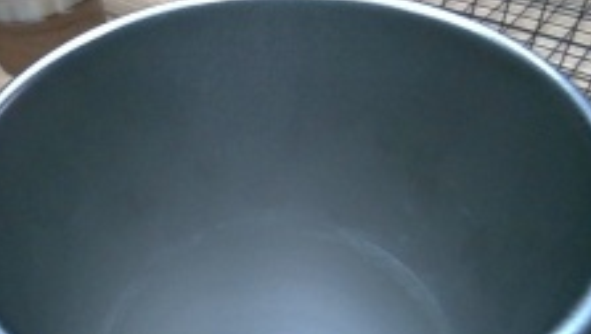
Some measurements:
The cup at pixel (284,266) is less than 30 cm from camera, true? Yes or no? yes
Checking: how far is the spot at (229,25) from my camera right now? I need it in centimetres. Around 9.2 cm.
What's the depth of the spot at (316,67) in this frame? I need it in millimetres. Maybe 96 mm.
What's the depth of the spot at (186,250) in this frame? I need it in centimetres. Roughly 11.1 cm from the viewpoint.
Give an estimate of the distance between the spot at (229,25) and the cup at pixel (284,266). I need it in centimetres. roughly 5.2 cm
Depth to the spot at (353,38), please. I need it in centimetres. 9.3 cm, roughly.
